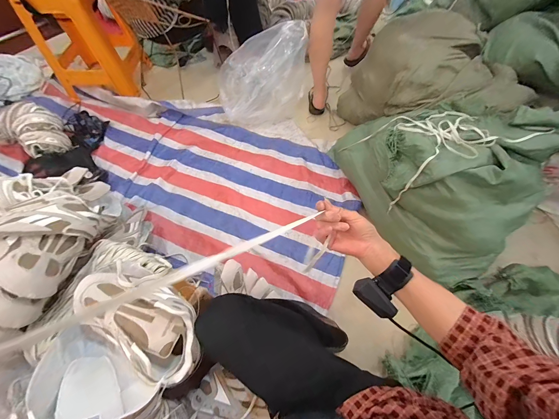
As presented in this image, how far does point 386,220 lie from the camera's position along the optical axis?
0.865 m

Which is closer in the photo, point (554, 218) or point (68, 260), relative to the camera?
point (68, 260)

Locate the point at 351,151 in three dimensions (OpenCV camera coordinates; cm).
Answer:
(27.8, -22.4, 97.5)

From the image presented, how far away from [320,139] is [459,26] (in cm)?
63.4

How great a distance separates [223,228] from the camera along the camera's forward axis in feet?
3.198

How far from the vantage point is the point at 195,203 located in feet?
3.387

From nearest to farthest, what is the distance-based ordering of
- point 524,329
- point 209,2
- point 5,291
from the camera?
point 5,291, point 524,329, point 209,2

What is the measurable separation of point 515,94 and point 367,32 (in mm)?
857

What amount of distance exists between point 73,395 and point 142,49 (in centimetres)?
166.4

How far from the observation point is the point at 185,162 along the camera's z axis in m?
1.140

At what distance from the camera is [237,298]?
484 mm

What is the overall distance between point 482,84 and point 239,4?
1162 millimetres

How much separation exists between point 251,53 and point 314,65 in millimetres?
313

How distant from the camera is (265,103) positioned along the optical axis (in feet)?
3.810

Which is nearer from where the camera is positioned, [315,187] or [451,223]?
[451,223]

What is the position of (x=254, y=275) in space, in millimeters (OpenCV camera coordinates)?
(-65, 174, 665)

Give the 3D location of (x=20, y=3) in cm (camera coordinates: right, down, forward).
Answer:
(-103.5, -82.2, 100.6)

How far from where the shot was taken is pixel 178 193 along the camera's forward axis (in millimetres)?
1059

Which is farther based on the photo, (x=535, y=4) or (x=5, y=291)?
(x=535, y=4)

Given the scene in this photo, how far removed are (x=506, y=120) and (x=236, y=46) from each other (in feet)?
4.070

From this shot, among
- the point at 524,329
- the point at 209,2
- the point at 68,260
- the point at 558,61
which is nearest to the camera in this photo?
the point at 68,260

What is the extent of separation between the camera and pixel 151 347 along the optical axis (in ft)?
1.369

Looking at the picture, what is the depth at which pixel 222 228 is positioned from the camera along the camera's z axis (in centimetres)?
97.6
